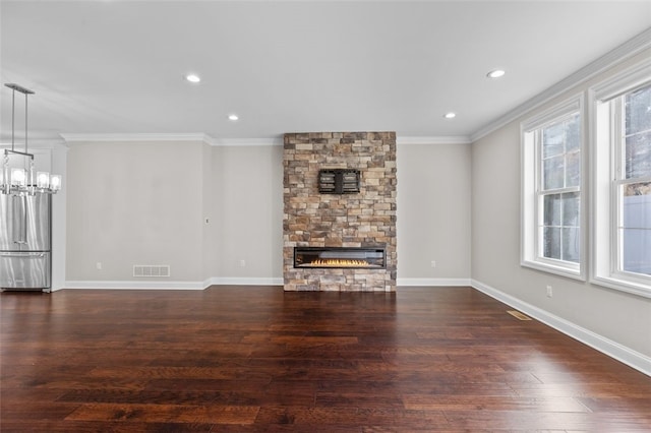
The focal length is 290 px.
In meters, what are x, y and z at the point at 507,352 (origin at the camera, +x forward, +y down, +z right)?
(2.63, 1.23, 1.64)

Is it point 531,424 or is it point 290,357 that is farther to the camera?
point 290,357

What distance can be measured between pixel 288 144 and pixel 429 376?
12.9 ft

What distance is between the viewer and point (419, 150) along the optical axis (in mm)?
5262

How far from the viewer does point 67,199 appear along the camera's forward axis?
5.05 meters

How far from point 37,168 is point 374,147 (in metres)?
5.65

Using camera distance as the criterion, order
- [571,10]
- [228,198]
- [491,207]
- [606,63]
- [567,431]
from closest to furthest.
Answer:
[567,431]
[571,10]
[606,63]
[491,207]
[228,198]

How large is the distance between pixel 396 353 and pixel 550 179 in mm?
2859

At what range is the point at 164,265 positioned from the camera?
16.5 feet

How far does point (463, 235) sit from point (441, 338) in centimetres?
279

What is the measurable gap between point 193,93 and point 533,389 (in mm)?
4177

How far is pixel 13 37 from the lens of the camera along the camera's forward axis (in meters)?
2.28

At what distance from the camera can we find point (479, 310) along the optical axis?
150 inches

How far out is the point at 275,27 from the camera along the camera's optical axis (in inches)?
85.9

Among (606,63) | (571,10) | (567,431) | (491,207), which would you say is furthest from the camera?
(491,207)

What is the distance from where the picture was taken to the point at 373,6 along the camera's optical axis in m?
1.97

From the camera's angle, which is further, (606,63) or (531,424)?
(606,63)

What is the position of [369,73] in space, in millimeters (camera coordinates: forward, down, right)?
(2867, -1409, 436)

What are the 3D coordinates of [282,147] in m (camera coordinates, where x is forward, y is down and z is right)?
(5.34, -1.26, -0.79)

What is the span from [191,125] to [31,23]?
2402mm

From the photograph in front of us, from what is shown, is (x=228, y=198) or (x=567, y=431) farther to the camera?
(x=228, y=198)

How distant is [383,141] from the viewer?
4.89 m

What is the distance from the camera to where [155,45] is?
7.88ft
